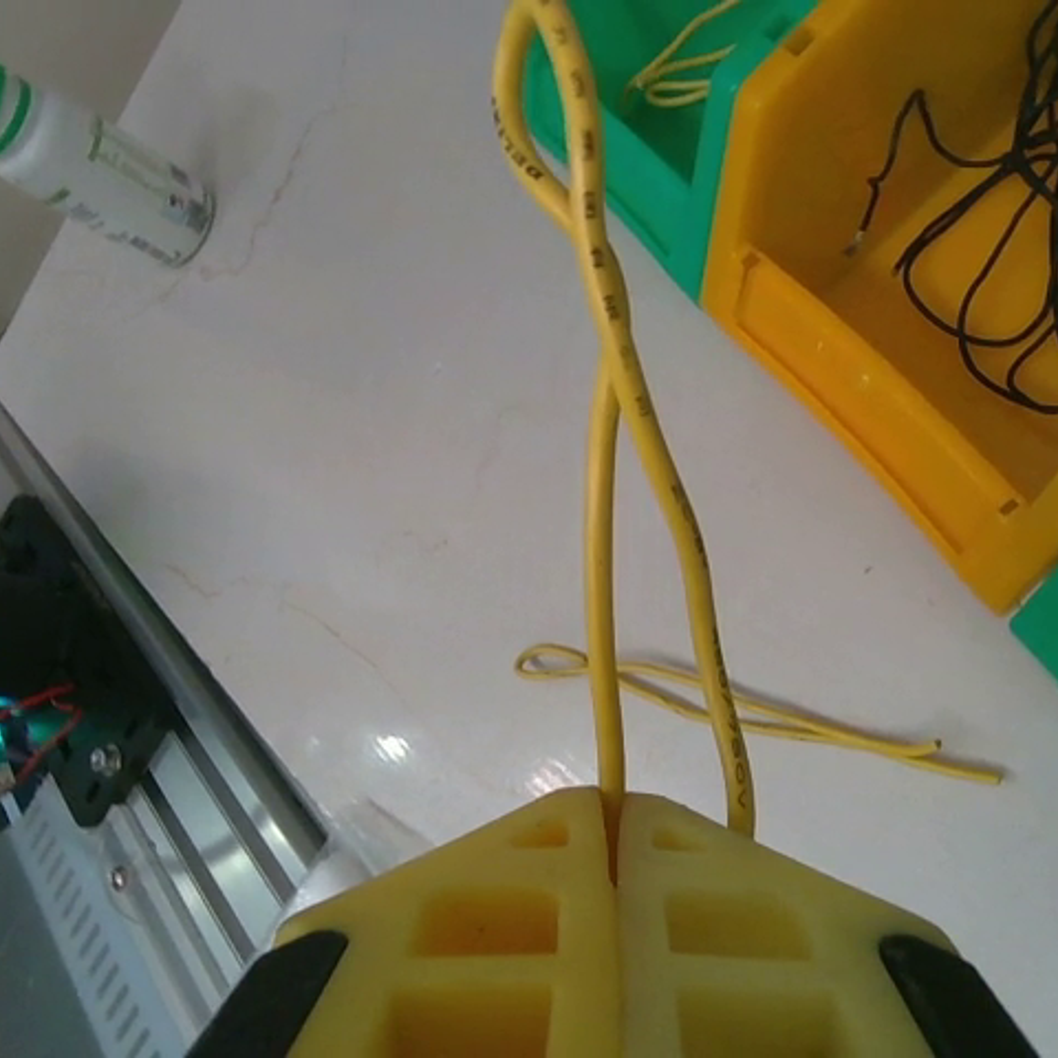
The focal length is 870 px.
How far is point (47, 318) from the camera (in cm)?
52.4
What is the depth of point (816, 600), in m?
0.247
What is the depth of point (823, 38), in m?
0.193
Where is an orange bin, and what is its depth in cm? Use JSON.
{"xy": [999, 479], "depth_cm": 18.5}
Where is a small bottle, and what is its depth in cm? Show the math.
Location: (45, 142)
Endpoints: (55, 206), (104, 122)
Size in the image = √((104 - 55)² + (206 - 122)²) = 97 px
Actual size ≈ 4.6 cm
Depth = focal length × actual size / size in the image = 870 × 4.6 / 97 = 41.3 cm
